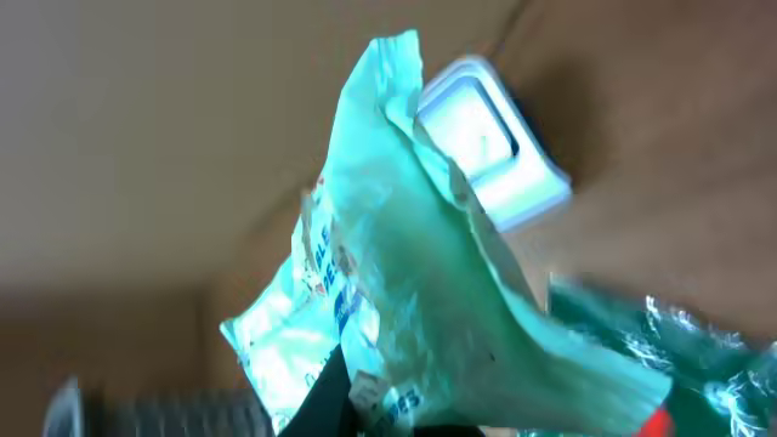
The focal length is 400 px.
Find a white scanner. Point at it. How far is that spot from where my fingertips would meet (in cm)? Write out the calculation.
Where the fingertips would meet: at (383, 361), depth: about 9.5 cm
White scanner: at (493, 138), depth: about 30.9 cm
Forward = object depth - fingertip depth = 30.9 - 9.5 = 21.4 cm
Right of the fingertips: about 8.5 cm
Down from the fingertips: about -9.6 cm
Total distance = sqrt(forward^2 + right^2 + down^2) = sqrt(21.4^2 + 8.5^2 + (-9.6)^2) = 24.9 cm
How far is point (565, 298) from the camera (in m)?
0.33
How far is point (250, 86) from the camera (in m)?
0.39
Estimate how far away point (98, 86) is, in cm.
34.6
